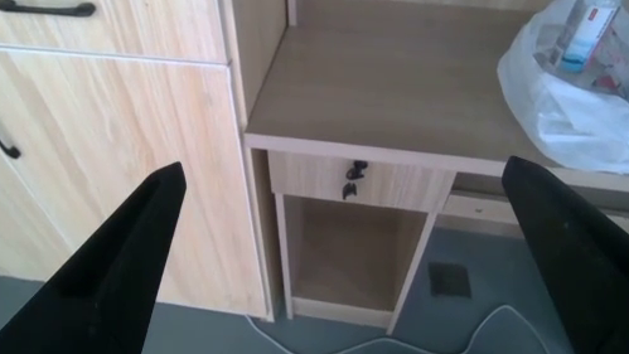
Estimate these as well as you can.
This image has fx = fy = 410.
Work out how far the point at (62, 135) is from the point at (209, 268). Report lengths in meters. Digits only.
0.370

From the camera's point of view, is the point at (209, 268) or the point at (62, 135) farther away?
point at (209, 268)

quick check: the point at (9, 10) or the point at (572, 296) closer to cam?
point at (572, 296)

